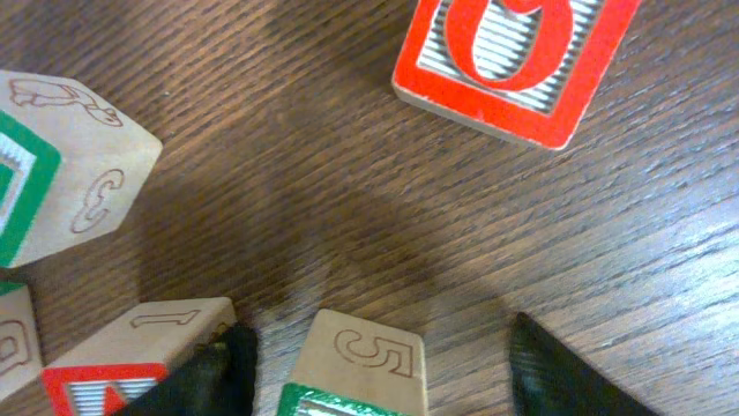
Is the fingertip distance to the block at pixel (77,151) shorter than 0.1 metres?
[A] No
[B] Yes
[B] Yes
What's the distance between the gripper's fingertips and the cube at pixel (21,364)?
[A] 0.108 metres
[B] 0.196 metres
[A] 0.108 metres
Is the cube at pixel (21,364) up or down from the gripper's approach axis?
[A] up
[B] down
[B] down
